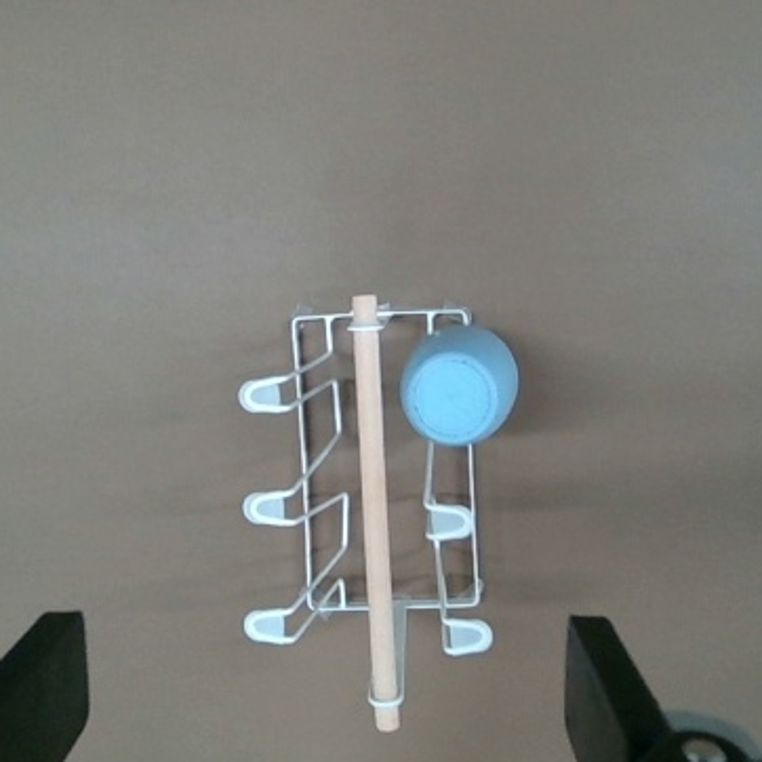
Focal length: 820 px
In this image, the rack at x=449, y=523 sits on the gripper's right.
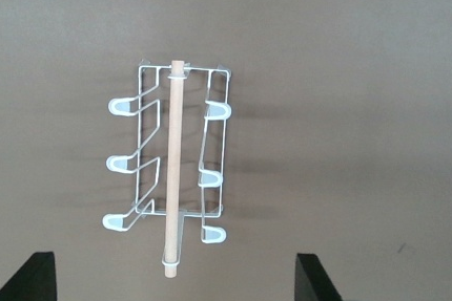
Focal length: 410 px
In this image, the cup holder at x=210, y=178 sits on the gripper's right.
